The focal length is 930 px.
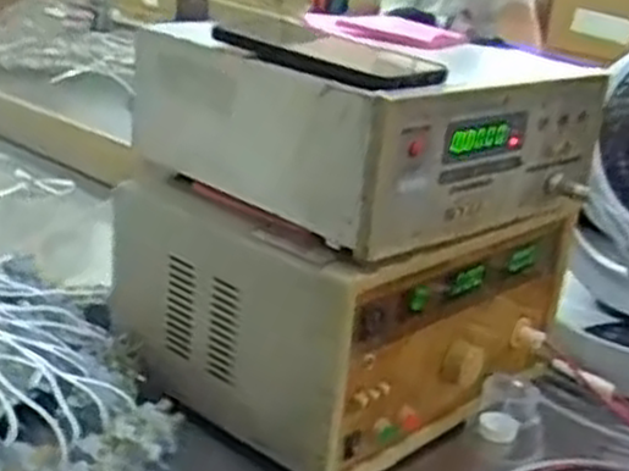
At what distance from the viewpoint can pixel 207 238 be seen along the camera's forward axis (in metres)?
0.67

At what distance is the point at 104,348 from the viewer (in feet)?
2.35

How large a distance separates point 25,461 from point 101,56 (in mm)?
1393

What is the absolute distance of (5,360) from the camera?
66.0 centimetres

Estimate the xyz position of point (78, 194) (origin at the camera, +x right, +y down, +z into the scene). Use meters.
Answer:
(-0.310, -0.054, 1.219)

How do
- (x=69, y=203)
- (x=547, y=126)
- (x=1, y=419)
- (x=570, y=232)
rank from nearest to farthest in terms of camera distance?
1. (x=1, y=419)
2. (x=547, y=126)
3. (x=570, y=232)
4. (x=69, y=203)

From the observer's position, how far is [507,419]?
2.522 feet

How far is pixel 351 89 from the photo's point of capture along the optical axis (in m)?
0.58

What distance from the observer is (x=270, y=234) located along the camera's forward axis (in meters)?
0.66

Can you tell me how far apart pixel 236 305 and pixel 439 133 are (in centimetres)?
19.0

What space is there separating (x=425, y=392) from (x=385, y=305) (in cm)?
15.2

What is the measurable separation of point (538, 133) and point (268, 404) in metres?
0.29

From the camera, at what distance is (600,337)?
863 millimetres

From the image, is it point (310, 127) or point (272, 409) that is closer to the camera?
point (310, 127)

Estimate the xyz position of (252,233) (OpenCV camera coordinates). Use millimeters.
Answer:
(-45, -1, 664)

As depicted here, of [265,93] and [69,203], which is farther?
[69,203]

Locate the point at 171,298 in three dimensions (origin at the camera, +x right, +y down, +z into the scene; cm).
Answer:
(-11.1, 4.9, 72.3)

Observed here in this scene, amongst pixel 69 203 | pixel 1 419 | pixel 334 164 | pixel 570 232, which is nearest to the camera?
pixel 334 164

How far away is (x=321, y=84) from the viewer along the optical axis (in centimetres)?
59.7

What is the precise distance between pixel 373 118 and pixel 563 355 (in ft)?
1.28

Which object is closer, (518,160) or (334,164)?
(334,164)

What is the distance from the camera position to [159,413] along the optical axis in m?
0.65

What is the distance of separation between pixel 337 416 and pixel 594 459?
24.0cm
